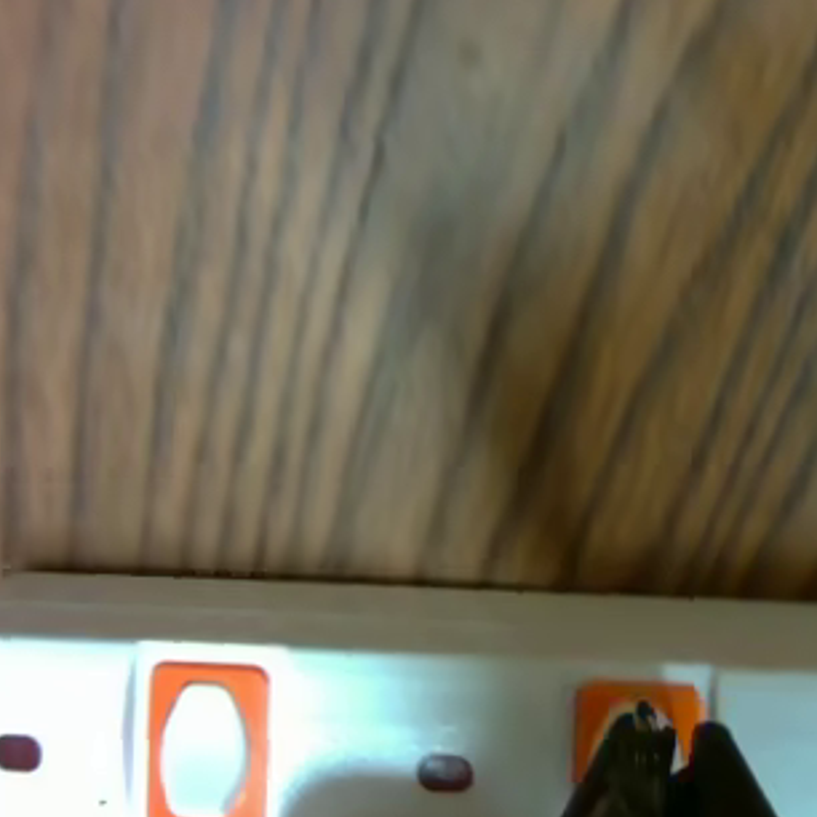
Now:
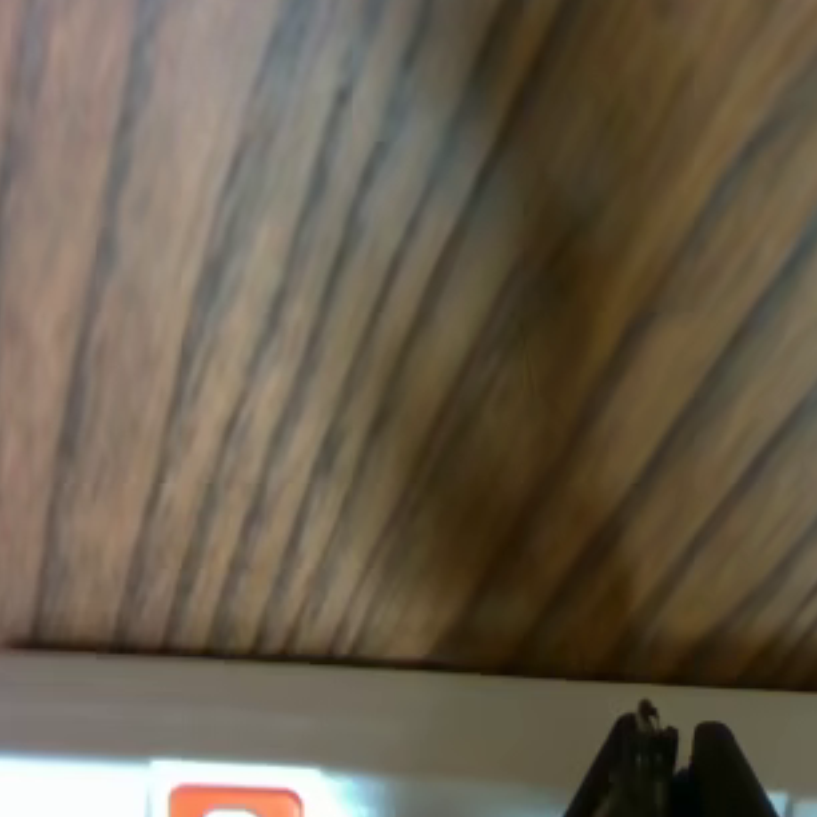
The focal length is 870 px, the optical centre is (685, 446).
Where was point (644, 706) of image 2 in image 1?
on the gripper
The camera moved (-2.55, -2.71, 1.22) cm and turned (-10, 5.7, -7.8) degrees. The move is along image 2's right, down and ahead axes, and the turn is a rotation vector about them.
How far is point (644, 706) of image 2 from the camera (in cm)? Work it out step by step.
Same point in image 1: it moves with the camera, so can't triangulate
Depth ≈ 10.7 cm
